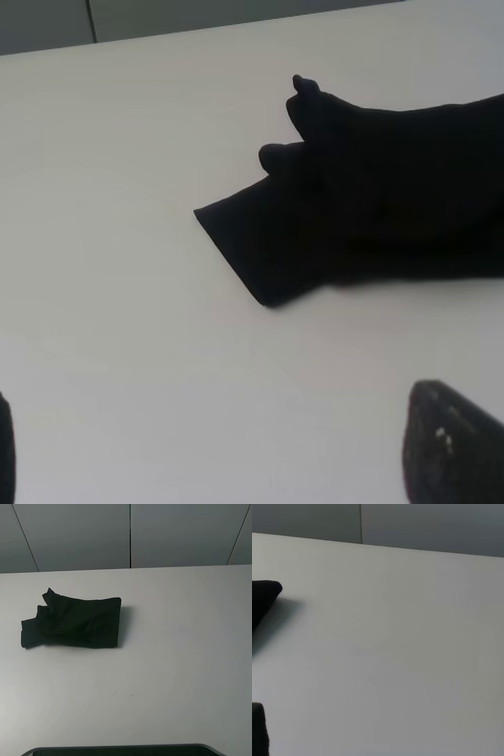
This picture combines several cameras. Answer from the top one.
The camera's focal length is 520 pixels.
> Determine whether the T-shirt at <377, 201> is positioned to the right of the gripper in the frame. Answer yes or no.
yes
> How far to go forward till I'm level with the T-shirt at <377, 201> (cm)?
27.6 centimeters
